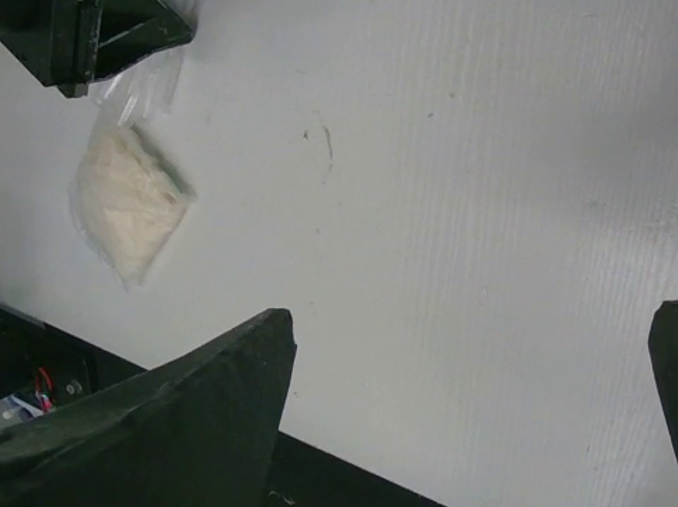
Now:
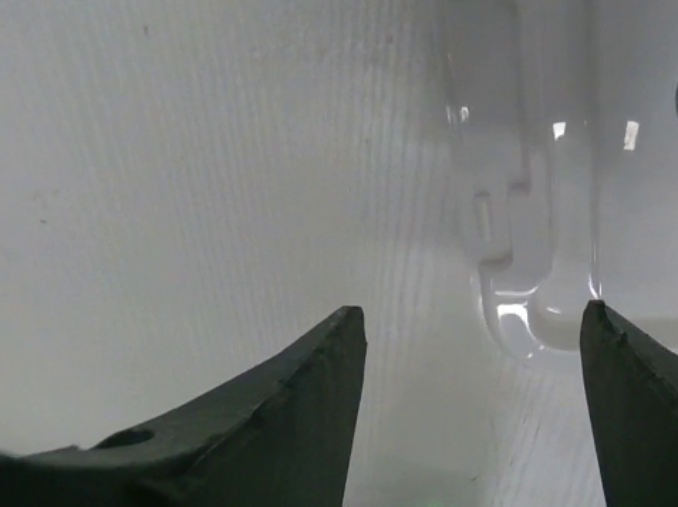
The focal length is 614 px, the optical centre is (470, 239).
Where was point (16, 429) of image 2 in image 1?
[385, 450]
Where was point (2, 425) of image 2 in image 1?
[377, 444]
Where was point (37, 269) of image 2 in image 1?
[460, 335]
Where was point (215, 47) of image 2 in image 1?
[632, 218]
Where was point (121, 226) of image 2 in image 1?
[527, 316]
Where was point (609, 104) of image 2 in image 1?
out of view
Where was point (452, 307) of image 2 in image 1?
out of view
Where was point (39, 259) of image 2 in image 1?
[464, 329]
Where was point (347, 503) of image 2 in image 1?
out of view
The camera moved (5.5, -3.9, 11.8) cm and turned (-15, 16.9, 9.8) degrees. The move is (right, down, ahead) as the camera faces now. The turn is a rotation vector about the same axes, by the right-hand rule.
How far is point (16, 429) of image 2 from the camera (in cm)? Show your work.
In image 1: (385, 450)
Lens distortion: small
Corrected for the turn = (385, 450) rotated by (15, -16.9, -9.8) degrees = (223, 318)
Parallax in x = 223 - 16 = 207 px
Pixels from centre = 223 - 470 = -247 px
Depth = (focal length × move right - pixels from centre × move ahead) / parallax = (614 × 5.5 - (-247) × 11.8) / 207 = (3377 - (-2914.6)) / 207 = 6291.6 / 207 = 30.4 cm
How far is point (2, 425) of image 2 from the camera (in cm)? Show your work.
In image 1: (377, 444)
Lens distortion: small
Corrected for the turn = (377, 444) rotated by (15, -16.9, -9.8) degrees = (213, 314)
Parallax in x = 213 - 2 = 211 px
Pixels from centre = 213 - 470 = -257 px
Depth = (focal length × move right - pixels from centre × move ahead) / parallax = (614 × 5.5 - (-257) × 11.8) / 211 = (3377 - (-3032.6)) / 211 = 6409.6 / 211 = 30.4 cm
